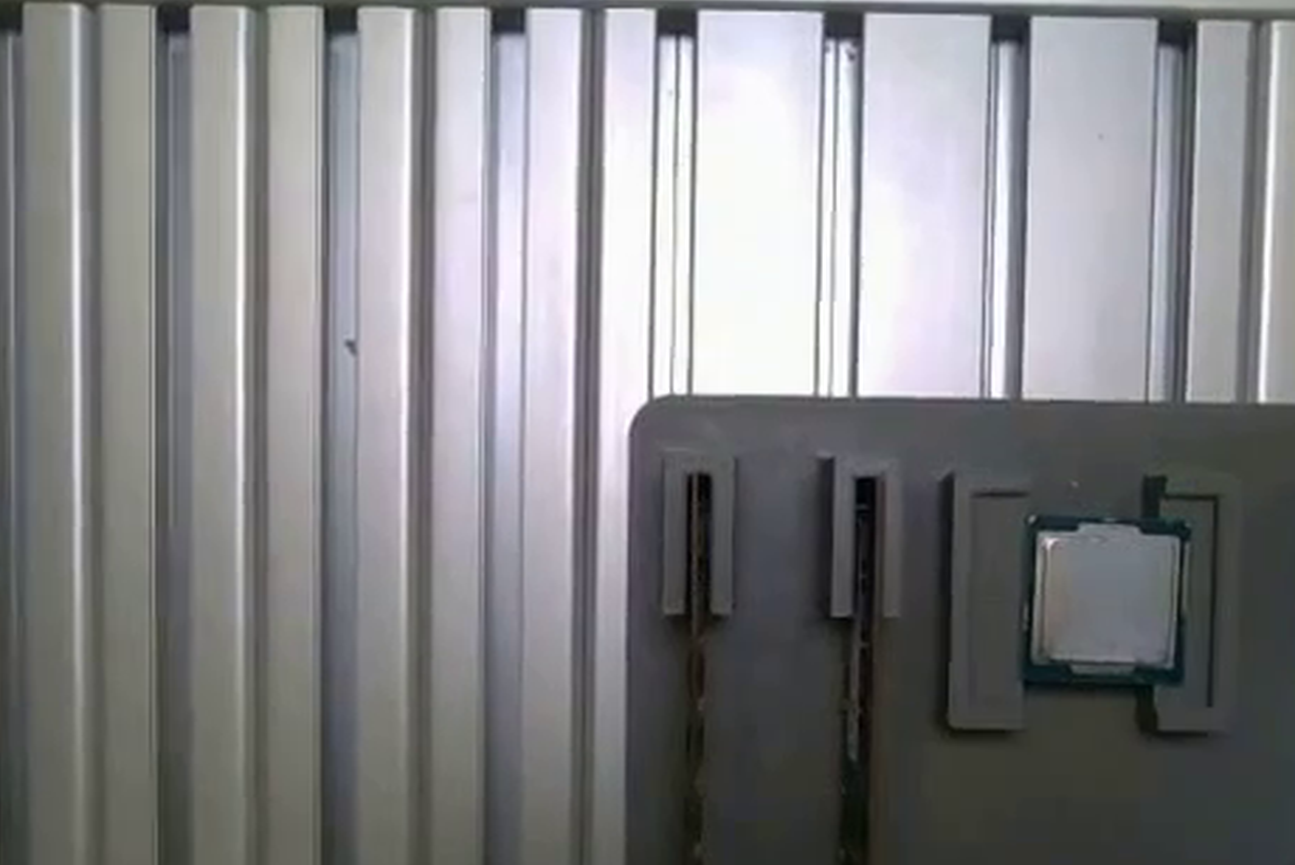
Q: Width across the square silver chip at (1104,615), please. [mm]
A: about 33 mm
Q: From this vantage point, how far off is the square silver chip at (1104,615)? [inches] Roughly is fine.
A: about 10 in
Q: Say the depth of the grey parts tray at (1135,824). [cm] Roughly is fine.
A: about 26 cm
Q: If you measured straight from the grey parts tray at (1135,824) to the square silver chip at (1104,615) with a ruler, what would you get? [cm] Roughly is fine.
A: about 5 cm
